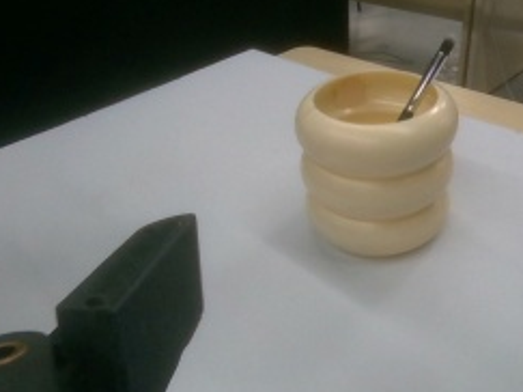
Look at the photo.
Distance of the holder from the lens?
Answer: Approx. 27.0 cm.
Does the holder fit in 18 cm of space side to side? Yes or no?
Answer: Yes.
